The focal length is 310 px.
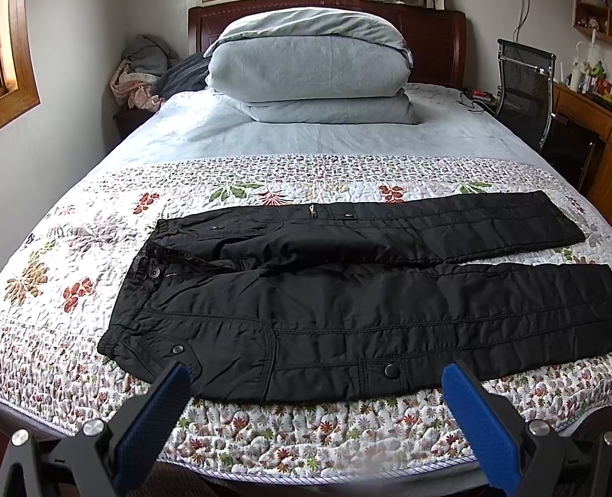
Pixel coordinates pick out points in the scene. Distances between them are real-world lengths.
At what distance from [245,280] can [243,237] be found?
0.101 m

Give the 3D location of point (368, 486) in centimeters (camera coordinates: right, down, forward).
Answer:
(6.2, 23.5, 23.2)

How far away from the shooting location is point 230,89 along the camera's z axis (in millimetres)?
972

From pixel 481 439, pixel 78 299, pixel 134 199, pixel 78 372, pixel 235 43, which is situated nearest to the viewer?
pixel 481 439

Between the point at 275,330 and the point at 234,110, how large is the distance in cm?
96.7

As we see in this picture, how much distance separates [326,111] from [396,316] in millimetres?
881

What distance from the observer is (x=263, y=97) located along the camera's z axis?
100.1 centimetres

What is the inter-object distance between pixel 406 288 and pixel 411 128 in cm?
80.2

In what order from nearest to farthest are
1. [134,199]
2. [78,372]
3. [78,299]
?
[78,372]
[78,299]
[134,199]

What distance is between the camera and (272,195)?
62.8 centimetres

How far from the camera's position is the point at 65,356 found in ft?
1.015

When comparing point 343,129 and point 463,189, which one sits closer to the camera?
point 463,189

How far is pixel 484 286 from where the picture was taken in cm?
36.6

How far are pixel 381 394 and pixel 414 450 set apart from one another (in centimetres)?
7.1

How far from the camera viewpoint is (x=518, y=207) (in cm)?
54.0

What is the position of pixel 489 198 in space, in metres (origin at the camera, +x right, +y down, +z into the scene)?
(0.387, -0.117, 0.564)

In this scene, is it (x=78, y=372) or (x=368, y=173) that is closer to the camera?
(x=78, y=372)

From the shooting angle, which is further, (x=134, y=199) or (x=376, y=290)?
(x=134, y=199)

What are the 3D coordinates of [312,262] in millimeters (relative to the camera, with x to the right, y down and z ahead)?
(8, 19, 418)

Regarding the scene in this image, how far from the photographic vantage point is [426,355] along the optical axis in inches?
11.92

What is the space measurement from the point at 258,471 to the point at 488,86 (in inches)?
104.09

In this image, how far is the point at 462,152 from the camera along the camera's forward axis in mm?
824

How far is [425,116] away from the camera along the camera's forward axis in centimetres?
109.6
